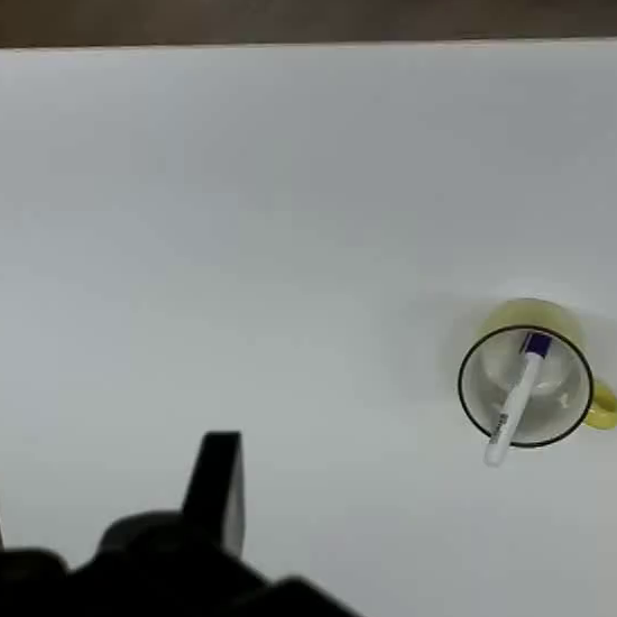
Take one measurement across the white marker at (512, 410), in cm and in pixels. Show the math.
Physical span ≈ 11.1 cm
Endpoints: (493, 466), (540, 334)
Apparent span = √((540 - 493)² + (466 - 334)²) = 140 px
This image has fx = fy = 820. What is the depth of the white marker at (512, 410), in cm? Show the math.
Depth = focal length · physical span / apparent span = 820 · 11.1 / 140 = 65.0 cm
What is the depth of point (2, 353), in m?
0.823
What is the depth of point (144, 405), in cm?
80.2
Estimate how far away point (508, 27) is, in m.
1.353
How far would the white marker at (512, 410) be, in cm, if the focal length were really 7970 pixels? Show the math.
Depth = focal length · physical span / apparent span = 7970 · 11.1 / 140 = 631.9 cm
